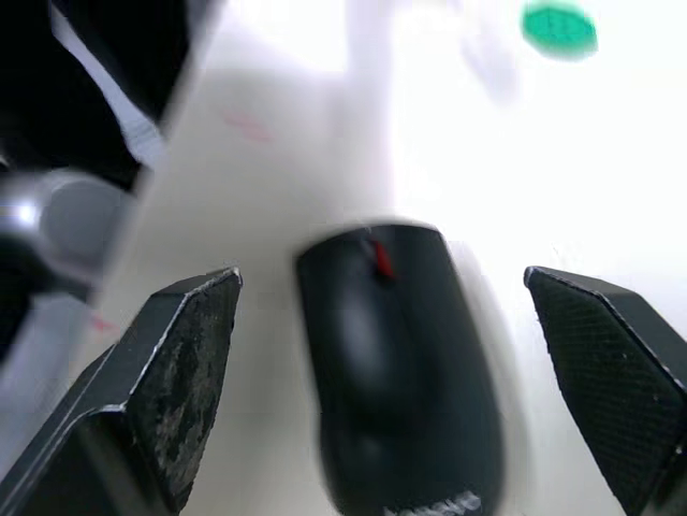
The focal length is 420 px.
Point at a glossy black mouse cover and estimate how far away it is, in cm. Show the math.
Pixel: (392, 316)
Edge pixels: (317, 385), (485, 362)
Size in pixels = √((485 - 317)² + (385 - 362)²) = 170 px
Actual size ≈ 5.8 cm
Distance = focal length · actual size / size in pixels = 420 · 5.8 / 170 = 14.3 cm
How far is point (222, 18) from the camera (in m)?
0.260
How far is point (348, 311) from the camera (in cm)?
14.5
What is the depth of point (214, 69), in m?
0.236
